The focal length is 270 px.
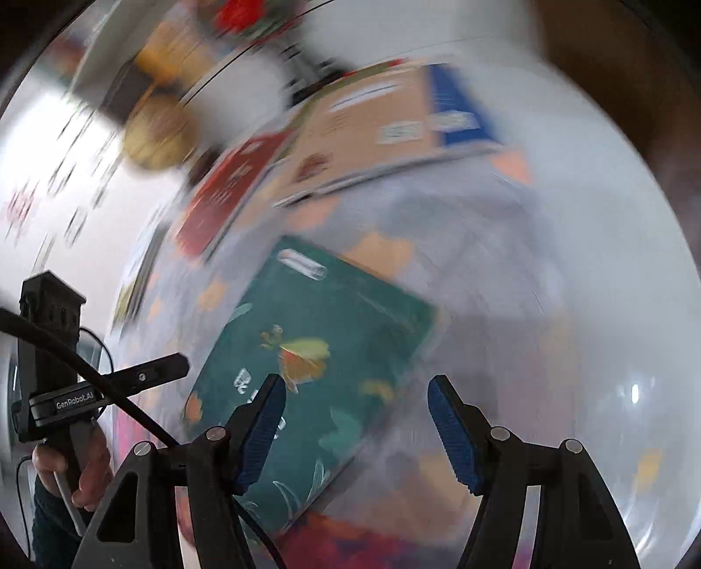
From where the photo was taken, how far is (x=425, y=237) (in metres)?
0.162

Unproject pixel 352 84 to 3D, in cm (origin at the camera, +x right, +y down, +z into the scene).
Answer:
(-0.1, -29.1, 26.9)

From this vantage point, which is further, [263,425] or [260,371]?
[260,371]

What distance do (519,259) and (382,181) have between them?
0.122 metres

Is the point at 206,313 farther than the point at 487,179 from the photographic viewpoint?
Yes

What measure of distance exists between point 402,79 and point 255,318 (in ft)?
0.970

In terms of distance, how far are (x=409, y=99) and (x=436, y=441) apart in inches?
10.81

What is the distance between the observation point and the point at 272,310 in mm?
203

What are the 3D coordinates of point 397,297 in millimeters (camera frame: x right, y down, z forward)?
(26, -5, 156)

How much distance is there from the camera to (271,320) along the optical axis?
7.84 inches

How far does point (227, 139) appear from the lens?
556 millimetres

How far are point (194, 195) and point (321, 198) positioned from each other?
373mm

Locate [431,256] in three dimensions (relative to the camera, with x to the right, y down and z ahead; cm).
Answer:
(4.7, -2.9, 15.6)

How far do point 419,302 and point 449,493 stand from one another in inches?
4.12

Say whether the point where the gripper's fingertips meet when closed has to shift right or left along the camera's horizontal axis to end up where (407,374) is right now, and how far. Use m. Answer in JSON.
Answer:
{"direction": "right", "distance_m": 0.027}

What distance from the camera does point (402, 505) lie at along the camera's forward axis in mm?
111

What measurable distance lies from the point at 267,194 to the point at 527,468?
32.2 centimetres

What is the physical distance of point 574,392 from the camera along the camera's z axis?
3.65 inches

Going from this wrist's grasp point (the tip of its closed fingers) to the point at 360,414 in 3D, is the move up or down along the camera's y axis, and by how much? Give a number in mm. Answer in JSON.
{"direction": "down", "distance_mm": 23}

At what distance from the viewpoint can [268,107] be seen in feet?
1.593

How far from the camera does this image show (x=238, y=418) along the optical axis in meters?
0.080

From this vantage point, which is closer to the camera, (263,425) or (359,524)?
(263,425)

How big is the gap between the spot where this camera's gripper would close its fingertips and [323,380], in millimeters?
36

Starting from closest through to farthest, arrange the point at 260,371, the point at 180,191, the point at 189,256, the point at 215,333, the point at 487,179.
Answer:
the point at 487,179 → the point at 260,371 → the point at 215,333 → the point at 189,256 → the point at 180,191

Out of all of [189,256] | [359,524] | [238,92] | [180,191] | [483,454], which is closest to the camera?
[483,454]

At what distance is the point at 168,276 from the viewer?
35.8 cm

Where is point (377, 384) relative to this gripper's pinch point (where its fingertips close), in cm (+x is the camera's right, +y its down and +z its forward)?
(1.2, 0.6, 1.2)
